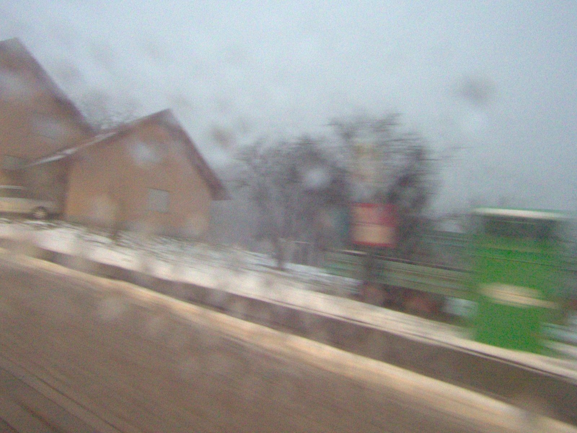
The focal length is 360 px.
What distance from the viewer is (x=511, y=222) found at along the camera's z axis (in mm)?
5975

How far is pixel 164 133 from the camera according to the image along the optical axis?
67.8 feet

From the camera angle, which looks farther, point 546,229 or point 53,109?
point 53,109

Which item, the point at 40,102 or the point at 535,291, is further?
the point at 40,102

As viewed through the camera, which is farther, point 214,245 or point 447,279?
point 214,245

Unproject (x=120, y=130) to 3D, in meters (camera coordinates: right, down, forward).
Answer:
(-9.12, -4.49, 19.13)

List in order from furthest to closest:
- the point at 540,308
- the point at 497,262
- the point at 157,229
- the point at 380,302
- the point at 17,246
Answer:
the point at 157,229 → the point at 17,246 → the point at 380,302 → the point at 497,262 → the point at 540,308

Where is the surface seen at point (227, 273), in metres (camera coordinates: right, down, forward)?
(-1.58, 1.41, 9.02)

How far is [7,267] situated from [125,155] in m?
12.8

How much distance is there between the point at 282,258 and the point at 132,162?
9.95 meters

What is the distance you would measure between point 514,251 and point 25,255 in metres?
9.95

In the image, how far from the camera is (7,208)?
50.2 feet

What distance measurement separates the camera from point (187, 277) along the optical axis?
7794mm

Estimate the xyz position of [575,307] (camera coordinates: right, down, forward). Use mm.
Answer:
(5466, 1679, 6906)

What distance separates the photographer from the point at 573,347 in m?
6.26

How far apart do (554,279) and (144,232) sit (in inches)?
736

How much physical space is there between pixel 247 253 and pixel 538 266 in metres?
18.7

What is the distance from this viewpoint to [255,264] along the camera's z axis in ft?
54.1

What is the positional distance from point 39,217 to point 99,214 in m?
2.53

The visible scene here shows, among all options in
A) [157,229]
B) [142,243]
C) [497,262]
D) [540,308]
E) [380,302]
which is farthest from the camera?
[157,229]

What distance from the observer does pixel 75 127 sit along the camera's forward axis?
73.6ft

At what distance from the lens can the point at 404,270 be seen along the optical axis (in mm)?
7548

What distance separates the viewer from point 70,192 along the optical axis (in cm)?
1677
